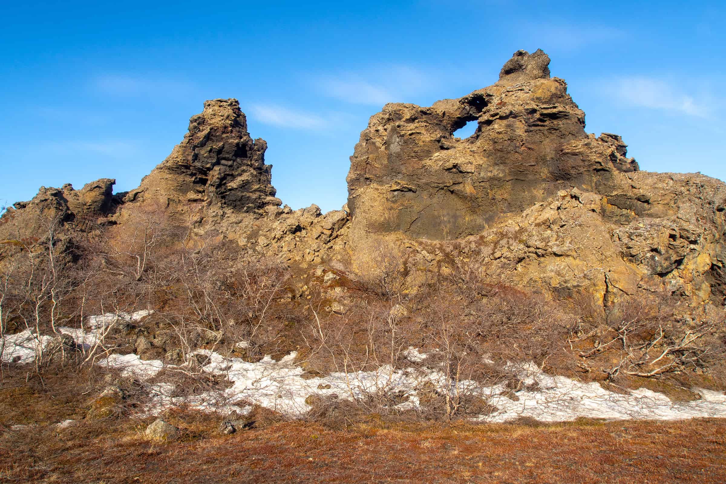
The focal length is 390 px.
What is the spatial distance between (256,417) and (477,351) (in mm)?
11032

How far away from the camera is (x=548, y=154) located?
86.9 ft

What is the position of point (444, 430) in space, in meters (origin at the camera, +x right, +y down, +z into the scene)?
(2.90, 6.69, 13.75)

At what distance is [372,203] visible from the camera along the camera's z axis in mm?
29016

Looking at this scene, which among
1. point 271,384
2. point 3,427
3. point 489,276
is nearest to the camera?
point 3,427

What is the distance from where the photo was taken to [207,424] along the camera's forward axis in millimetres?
13797

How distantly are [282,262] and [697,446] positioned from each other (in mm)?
23992

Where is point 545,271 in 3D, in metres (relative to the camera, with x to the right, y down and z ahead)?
(10.83, 1.77, 22.95)

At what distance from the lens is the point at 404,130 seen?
29.2 m

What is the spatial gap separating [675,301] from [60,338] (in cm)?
3054

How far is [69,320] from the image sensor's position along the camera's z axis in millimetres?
22703

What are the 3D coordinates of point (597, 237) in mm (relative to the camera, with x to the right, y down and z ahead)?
(13395, -285, 22047)

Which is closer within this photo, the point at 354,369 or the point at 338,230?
the point at 354,369

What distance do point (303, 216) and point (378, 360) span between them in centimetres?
1576

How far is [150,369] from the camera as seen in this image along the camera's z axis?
18281mm

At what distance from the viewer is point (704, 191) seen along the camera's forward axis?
23.0m

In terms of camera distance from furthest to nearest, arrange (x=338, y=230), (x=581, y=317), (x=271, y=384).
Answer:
1. (x=338, y=230)
2. (x=581, y=317)
3. (x=271, y=384)

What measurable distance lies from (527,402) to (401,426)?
5959 millimetres

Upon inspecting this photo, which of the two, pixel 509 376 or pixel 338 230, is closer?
pixel 509 376

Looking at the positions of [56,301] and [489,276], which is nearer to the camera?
[56,301]

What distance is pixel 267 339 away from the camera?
2208 centimetres

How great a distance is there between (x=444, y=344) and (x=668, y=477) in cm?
865

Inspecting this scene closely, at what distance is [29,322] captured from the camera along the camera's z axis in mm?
22266
